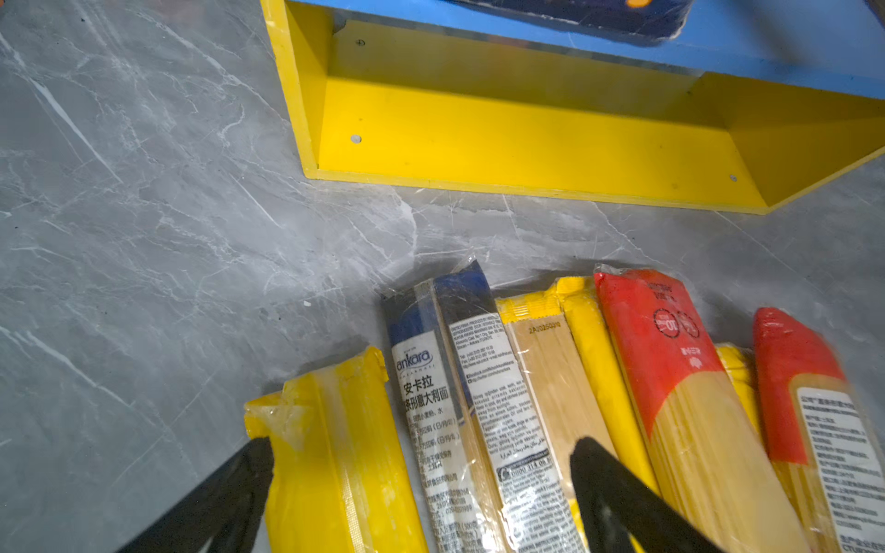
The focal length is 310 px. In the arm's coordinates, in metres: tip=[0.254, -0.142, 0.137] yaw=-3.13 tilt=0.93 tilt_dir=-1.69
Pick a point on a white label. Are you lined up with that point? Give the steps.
White label: pixel (542, 528)
Going straight down, the gripper lands at: (392, 449)
Gap right in the picture ≈ 0.083 m
Gap up in the picture ≈ -0.037 m
Picture right, in the arm's axes = (cos(yaw), sin(yaw)) = (cos(-3.13), sin(-3.13)) = (-1.000, -0.012)
Picture up, in the arm's axes = (-sin(yaw), cos(yaw)) = (0.012, -1.000)
Move = gap right × picture right + gap up × picture up = 0.083 × (-1.000, -0.012) + (-0.037) × (0.012, -1.000) = (-0.083, 0.036) m
New position = tip + move = (0.254, -0.142) + (-0.083, 0.036) = (0.171, -0.106) m
Length of the move = √((-0.083)² + 0.036²) = 0.090 m
Lined up (within 0.02 m)? 0.090 ≥ 0.02, so no
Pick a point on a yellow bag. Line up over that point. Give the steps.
Yellow bag: pixel (339, 498)
Going straight down, the gripper lands at: (392, 449)
Gap right in the picture ≈ -0.028 m
Gap up in the picture ≈ -0.022 m
Picture right, in the arm's axes = (cos(yaw), sin(yaw)) = (cos(-3.13), sin(-3.13)) = (-1.000, -0.012)
Picture up, in the arm's axes = (-sin(yaw), cos(yaw)) = (0.012, -1.000)
Move = gap right × picture right + gap up × picture up = -0.028 × (-1.000, -0.012) + (-0.022) × (0.012, -1.000) = (0.028, 0.022) m
New position = tip + move = (0.254, -0.142) + (0.028, 0.022) = (0.282, -0.120) m
Length of the move = √(0.028² + 0.022²) = 0.036 m
Lined up to begin with (within 0.02 m)? 0.036 ≥ 0.02, so no
